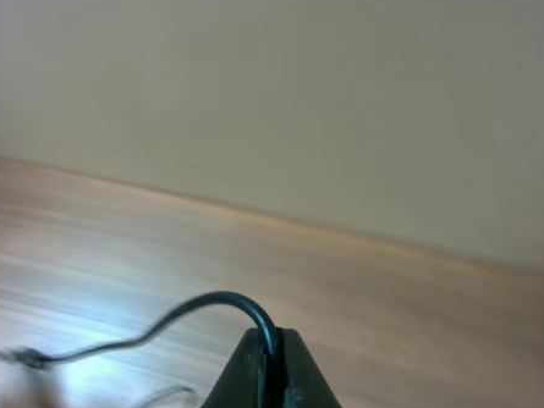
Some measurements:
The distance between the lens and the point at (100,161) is sixty-nine centimetres.
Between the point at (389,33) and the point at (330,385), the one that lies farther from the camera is the point at (330,385).
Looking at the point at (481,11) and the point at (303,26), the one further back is the point at (303,26).
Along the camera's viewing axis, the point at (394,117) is forty-four centimetres out.
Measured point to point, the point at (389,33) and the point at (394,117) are ten centimetres apart.
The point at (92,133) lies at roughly sixty-four centimetres from the camera.
